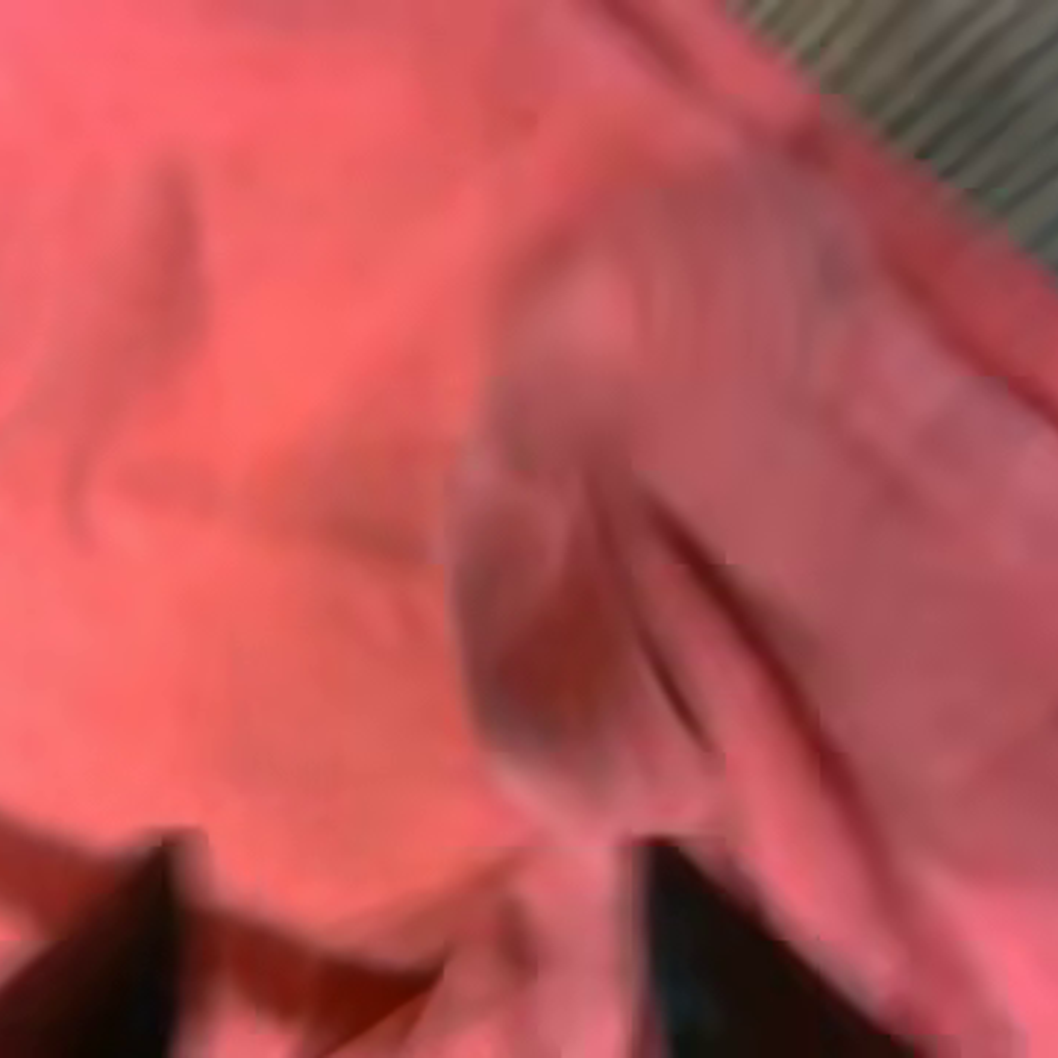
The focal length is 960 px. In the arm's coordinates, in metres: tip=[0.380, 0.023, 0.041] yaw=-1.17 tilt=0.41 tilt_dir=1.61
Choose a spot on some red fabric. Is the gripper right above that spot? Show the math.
Red fabric: pixel (330, 430)
Spot straight below the gripper: (571, 665)
Gap right in the image ≈ -0.039 m
Gap up in the image ≈ 0.033 m
Image right, in the arm's axes = (cos(yaw), sin(yaw)) = (cos(-1.17), sin(-1.17)) = (0.390, -0.921)
Image up, in the arm's axes = (-sin(yaw), cos(yaw)) = (0.921, 0.390)
Move = gap right · image right + gap up · image up = -0.039 · (0.390, -0.921) + 0.033 · (0.921, 0.390) = (0.015, 0.049) m
New position = tip + move = (0.380, 0.023) + (0.015, 0.049) = (0.395, 0.072) m
Distance to move = √(0.015² + 0.049²) = 0.051 m
Lined up (within 0.02 m)? 0.051 ≥ 0.02, so no
